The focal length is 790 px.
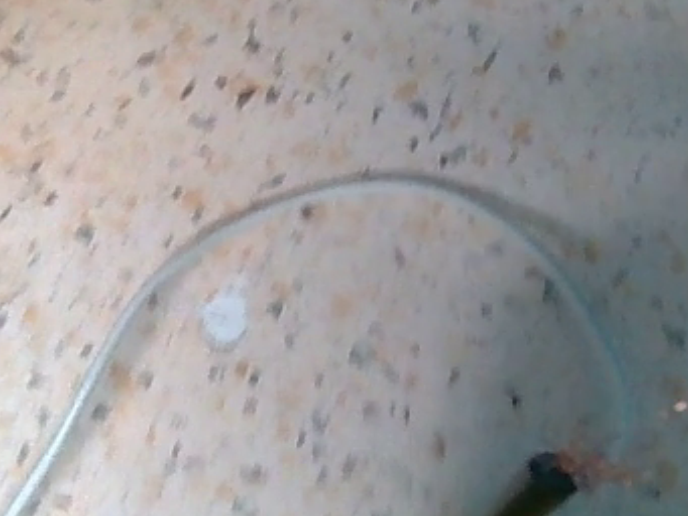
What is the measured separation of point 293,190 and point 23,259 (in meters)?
0.04

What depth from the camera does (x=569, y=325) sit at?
0.10m

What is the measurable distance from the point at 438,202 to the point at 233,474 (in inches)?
1.93

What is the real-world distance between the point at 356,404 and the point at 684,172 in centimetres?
5.4

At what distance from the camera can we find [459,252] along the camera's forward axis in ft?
0.35

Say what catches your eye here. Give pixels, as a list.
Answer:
- thin white cable (402, 182)

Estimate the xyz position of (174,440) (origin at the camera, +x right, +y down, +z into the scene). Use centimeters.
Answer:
(-2.4, 2.7, 11.9)

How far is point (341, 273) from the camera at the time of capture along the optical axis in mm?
112

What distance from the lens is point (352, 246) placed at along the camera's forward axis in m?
0.11

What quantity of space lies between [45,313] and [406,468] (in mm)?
60

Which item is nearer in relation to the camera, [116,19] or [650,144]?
[650,144]

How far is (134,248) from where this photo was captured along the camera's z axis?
122mm

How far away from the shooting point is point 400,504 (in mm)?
108

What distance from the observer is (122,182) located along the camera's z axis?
123 millimetres

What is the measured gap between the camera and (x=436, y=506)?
0.349 feet

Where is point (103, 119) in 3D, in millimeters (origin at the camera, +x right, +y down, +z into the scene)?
(-35, -21, 125)

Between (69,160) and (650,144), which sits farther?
(69,160)
